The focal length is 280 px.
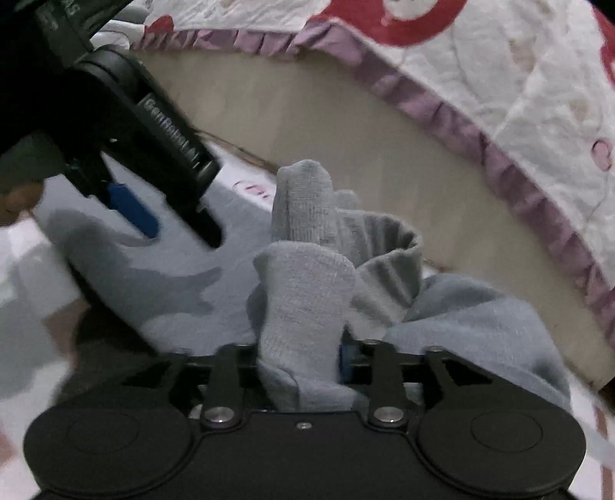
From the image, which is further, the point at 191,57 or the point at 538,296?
the point at 191,57

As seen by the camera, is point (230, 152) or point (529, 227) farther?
point (230, 152)

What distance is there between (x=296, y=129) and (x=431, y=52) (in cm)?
23.3

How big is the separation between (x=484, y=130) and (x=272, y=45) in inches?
13.42

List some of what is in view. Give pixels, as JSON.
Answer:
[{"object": "ribbed cuff", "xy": [388, 262]}]

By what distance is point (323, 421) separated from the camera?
56mm

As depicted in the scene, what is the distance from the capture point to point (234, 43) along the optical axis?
1.248 ft

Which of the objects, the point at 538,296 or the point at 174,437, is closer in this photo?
the point at 174,437

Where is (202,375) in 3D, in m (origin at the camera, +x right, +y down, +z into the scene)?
(-0.031, 0.034, 0.080)

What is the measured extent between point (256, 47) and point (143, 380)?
49.9cm

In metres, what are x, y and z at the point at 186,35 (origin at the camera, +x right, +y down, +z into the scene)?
(-0.249, -0.493, 0.417)

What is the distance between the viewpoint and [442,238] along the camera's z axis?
14.03 inches

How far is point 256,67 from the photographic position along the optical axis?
388 millimetres

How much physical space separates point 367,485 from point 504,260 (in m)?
0.383

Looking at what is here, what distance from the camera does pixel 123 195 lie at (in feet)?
0.583

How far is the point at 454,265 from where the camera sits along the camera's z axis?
0.362 metres

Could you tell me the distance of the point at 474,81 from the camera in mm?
245

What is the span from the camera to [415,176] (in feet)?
1.123
